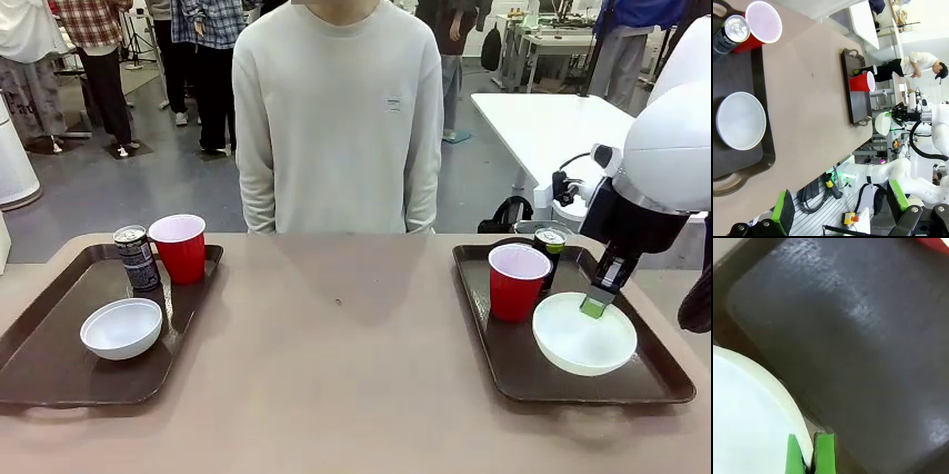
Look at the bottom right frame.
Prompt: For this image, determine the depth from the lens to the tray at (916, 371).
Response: Looks like 30.7 centimetres.

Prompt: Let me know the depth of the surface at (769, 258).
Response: Estimated at 27.2 centimetres.

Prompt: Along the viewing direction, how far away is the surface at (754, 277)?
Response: The camera is 27.6 centimetres from the surface at (754, 277).

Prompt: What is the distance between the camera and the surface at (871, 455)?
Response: Looks like 32.9 centimetres.

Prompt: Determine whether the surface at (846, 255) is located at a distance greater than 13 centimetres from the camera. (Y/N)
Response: Y

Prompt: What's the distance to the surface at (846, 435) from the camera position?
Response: It's about 32.1 centimetres away.

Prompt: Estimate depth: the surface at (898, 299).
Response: Depth: 28.7 centimetres.

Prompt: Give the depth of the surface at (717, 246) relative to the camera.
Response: The camera is 27.0 centimetres from the surface at (717, 246).

